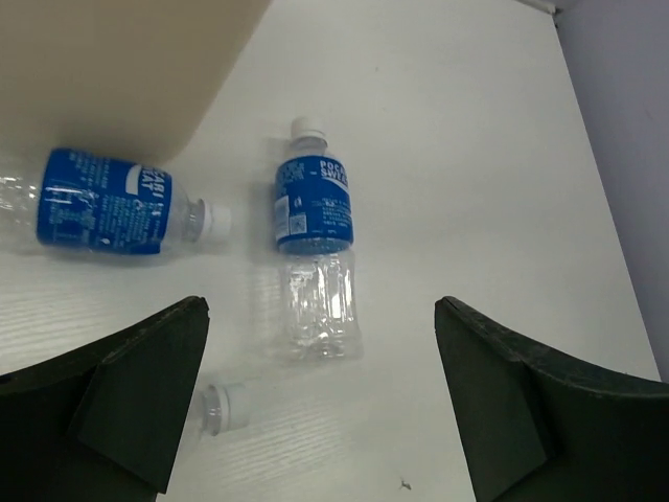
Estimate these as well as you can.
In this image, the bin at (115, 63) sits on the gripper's left.
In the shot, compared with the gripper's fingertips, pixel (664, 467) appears lower.
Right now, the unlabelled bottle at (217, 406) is 15.5 cm from the gripper tips.
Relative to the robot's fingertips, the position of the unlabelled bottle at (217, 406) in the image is lower.
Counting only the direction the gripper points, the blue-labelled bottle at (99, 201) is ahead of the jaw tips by 9.1 cm.
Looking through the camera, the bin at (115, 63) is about 18.9 cm away.
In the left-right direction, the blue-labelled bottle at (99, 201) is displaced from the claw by 13.1 cm left.
